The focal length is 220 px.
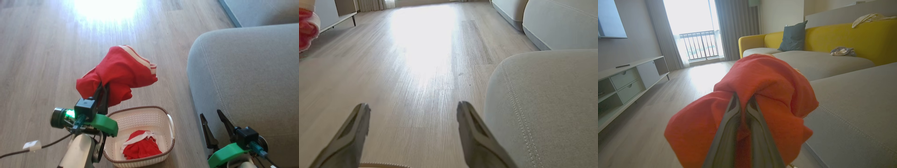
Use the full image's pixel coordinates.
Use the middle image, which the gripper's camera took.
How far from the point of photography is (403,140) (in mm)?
812

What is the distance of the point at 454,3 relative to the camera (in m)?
3.177

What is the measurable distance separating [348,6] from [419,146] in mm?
2047

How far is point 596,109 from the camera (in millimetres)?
351

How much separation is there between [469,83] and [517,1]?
2.947ft

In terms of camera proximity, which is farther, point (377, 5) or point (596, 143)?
point (377, 5)

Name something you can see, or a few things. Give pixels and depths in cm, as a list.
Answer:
- seat (595, 122): 33.1 cm

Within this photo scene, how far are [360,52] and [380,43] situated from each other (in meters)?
0.230

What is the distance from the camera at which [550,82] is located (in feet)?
1.437

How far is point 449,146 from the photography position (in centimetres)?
78.8

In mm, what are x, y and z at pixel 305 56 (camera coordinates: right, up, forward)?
(-1214, 230, 1678)

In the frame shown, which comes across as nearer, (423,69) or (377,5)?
(423,69)

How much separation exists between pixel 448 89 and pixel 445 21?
135.9 centimetres

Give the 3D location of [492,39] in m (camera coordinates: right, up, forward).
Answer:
(0.330, 0.335, 1.721)

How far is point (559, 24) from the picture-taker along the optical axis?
1139 mm

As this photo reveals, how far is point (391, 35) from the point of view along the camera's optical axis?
2007mm

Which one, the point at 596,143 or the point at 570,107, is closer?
the point at 596,143

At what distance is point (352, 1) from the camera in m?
2.294
